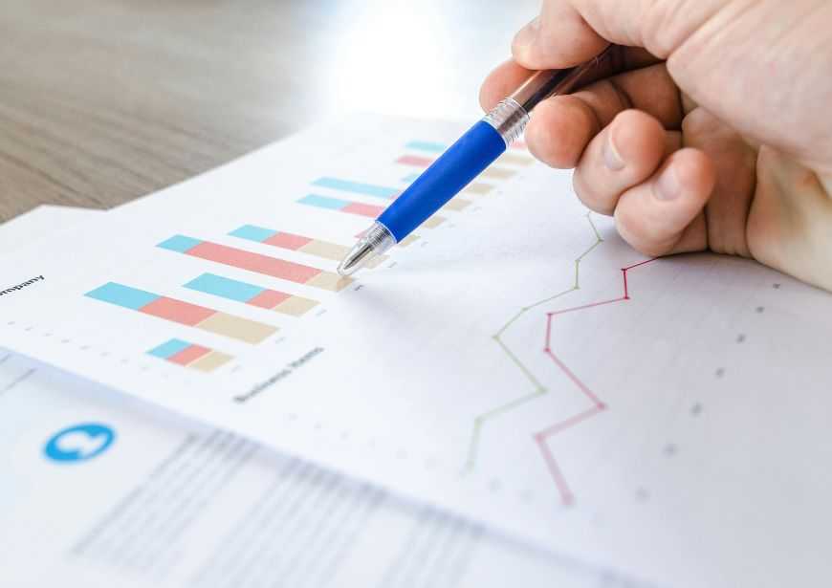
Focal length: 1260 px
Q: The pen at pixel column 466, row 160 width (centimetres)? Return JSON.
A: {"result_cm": 1.0}
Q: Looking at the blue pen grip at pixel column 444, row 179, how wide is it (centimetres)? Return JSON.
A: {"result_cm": 1.0}
